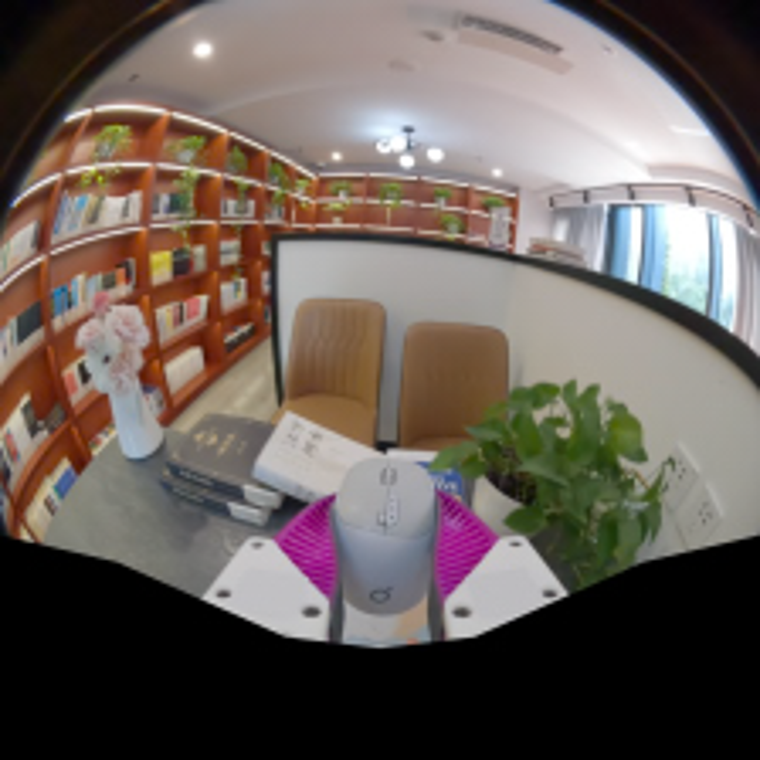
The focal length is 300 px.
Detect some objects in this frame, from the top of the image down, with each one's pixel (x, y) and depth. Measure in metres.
- ceiling light fixture: [402, 144]; 1.840 m
- green potted plant: [235, 161]; 1.831 m
- green potted plant: [337, 188]; 3.826 m
- green potted plant: [391, 195]; 3.833 m
- green potted plant: [442, 195]; 3.741 m
- green potted plant: [449, 222]; 3.887 m
- gray curtain: [585, 229]; 2.695 m
- brown leather chair: [334, 374]; 1.308 m
- brown leather chair: [449, 378]; 1.004 m
- black book: [218, 452]; 0.460 m
- white book: [303, 459]; 0.447 m
- green potted plant: [564, 463]; 0.250 m
- white vase: [490, 503]; 0.375 m
- black book: [218, 503]; 0.408 m

